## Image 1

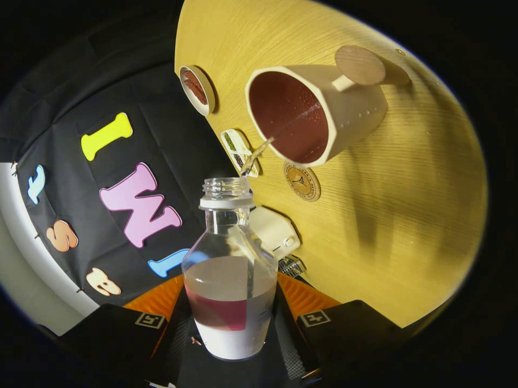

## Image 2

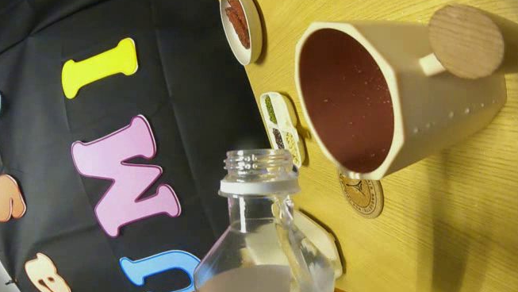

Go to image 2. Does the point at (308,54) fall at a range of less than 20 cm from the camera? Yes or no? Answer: yes
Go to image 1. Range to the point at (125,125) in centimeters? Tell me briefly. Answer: It's roughly 57.9 cm from the lens.
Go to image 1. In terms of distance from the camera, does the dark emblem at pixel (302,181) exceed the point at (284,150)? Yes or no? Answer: yes
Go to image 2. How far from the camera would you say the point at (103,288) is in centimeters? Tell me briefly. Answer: About 67.1 cm.
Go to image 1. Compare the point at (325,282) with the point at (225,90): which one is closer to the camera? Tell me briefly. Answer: That's the point at (225,90).
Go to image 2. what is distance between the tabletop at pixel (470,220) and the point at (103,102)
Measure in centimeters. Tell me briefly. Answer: Approximately 90.1 cm.
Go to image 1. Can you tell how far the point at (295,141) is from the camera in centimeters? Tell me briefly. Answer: Estimated at 15.7 cm.
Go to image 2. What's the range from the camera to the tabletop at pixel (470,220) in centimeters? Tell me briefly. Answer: It's roughly 14.3 cm from the lens.
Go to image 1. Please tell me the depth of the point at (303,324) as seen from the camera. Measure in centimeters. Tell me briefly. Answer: Roughly 6.2 cm.
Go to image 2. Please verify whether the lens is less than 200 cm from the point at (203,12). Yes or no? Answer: yes
